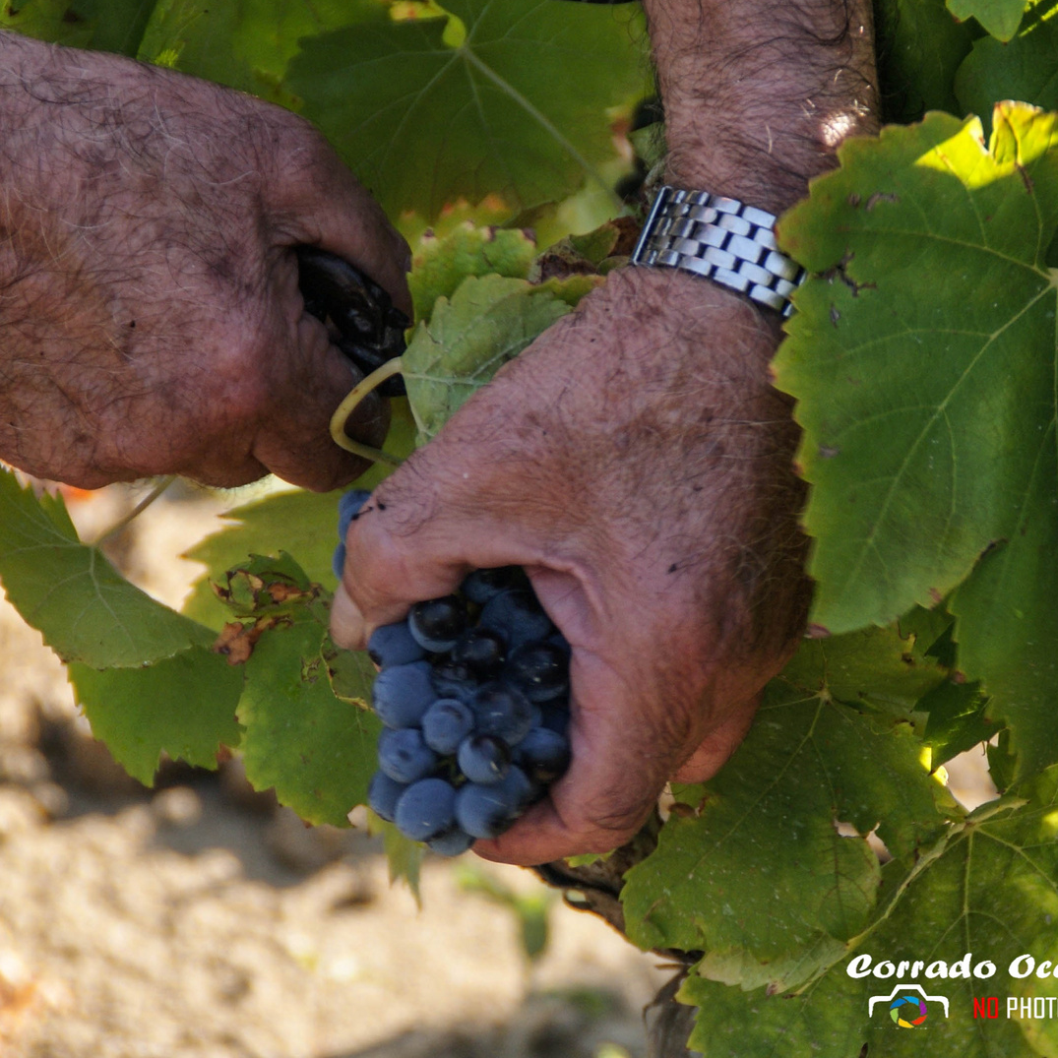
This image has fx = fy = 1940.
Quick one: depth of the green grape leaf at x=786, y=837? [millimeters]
568 mm

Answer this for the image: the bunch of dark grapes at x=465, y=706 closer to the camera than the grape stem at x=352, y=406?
yes

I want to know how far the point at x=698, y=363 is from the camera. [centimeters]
49.5 cm

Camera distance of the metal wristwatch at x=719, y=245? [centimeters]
50.2 cm

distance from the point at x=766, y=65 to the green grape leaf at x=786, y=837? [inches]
8.7 in

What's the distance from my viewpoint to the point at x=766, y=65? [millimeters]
517 mm

